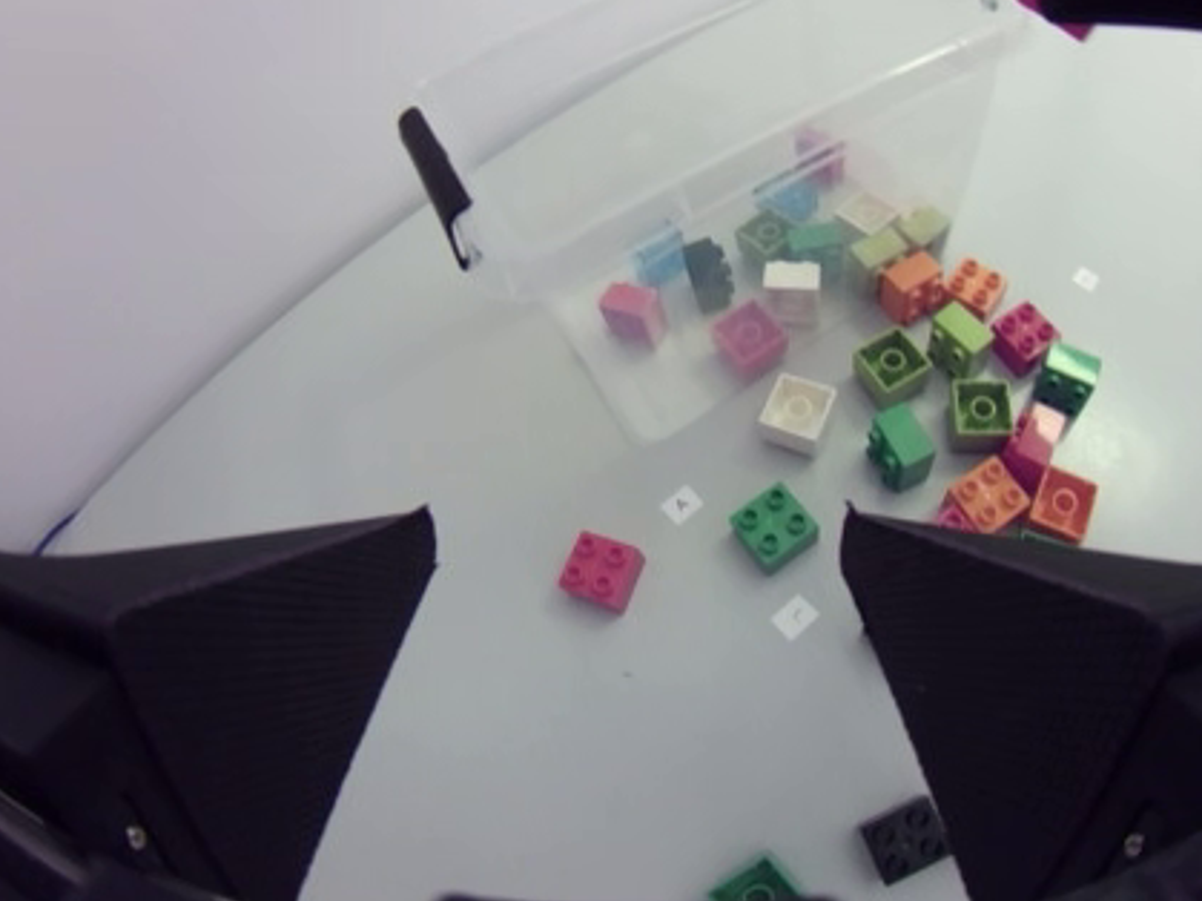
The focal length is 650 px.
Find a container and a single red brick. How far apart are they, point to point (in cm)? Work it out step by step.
Container: at (609, 104), depth: about 36.8 cm
Single red brick: at (601, 572), depth: about 30.3 cm
Offset in the image plane: about 25.5 cm
Depth offset = 36.8 - 30.3 = 6.5 cm
Total distance = sqrt(offset in the image plane^2 + depth offset^2) = sqrt(25.5^2 + 6.5^2) = 26.3 cm
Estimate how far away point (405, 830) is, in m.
0.258
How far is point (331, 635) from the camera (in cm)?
7.0
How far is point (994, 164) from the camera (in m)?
0.419
